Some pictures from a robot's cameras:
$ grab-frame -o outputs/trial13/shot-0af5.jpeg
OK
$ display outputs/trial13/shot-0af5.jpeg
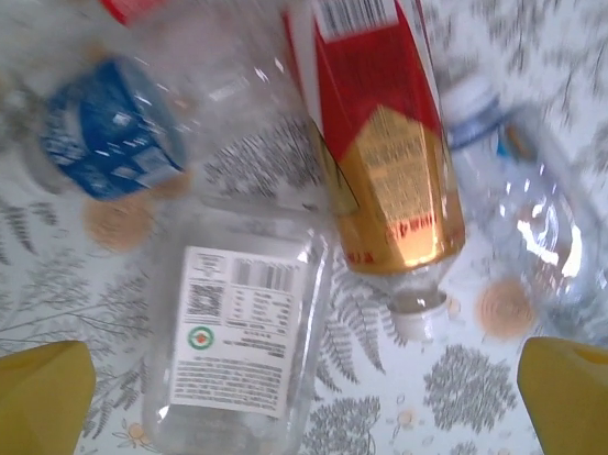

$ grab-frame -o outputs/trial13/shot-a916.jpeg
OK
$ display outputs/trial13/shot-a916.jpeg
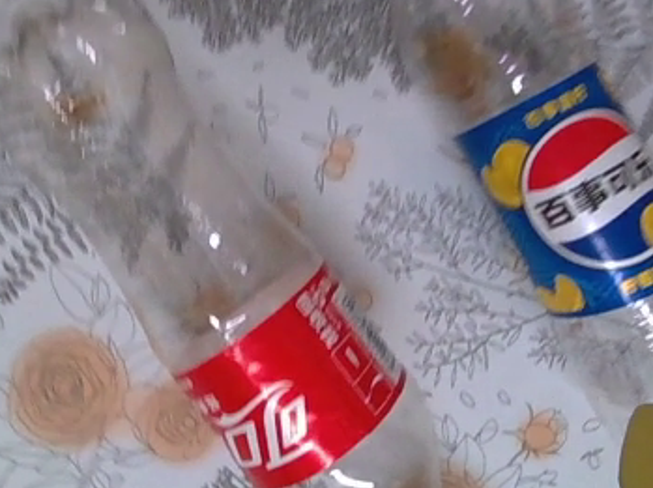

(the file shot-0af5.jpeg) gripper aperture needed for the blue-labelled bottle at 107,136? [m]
0.064 m.

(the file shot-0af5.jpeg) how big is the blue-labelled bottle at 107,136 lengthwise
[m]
0.183 m.

